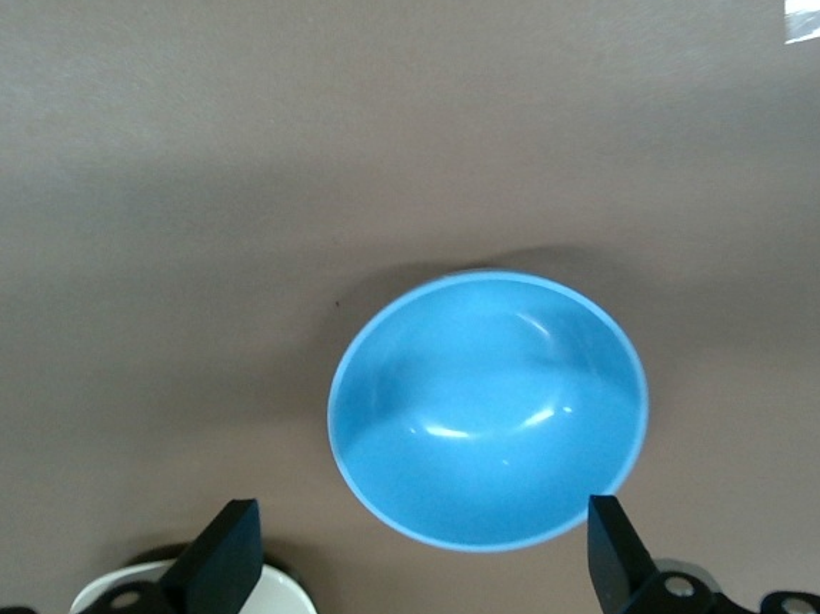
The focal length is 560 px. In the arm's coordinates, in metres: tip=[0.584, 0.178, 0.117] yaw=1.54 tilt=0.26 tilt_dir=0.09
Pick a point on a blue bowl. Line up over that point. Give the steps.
Blue bowl: at (490, 393)
Going straight down, the gripper lands at: (432, 349)
Gap right in the picture: about 0.029 m
Gap up in the picture: about -0.025 m
Picture right, in the arm's axes = (cos(yaw), sin(yaw)) = (cos(1.54), sin(1.54)) = (0.031, 1.000)
Picture up, in the arm's axes = (-sin(yaw), cos(yaw)) = (-1.000, 0.031)
Move = gap right * picture right + gap up * picture up = 0.029 * (0.031, 1.000) + (-0.025) * (-1.000, 0.031) = (0.026, 0.028) m
New position = tip + move = (0.584, 0.178) + (0.026, 0.028) = (0.610, 0.206) m
Distance to move = sqrt(0.026^2 + 0.028^2) = 0.038 m
Lined up already (within 0.02 m)? 0.038 >= 0.02, so no
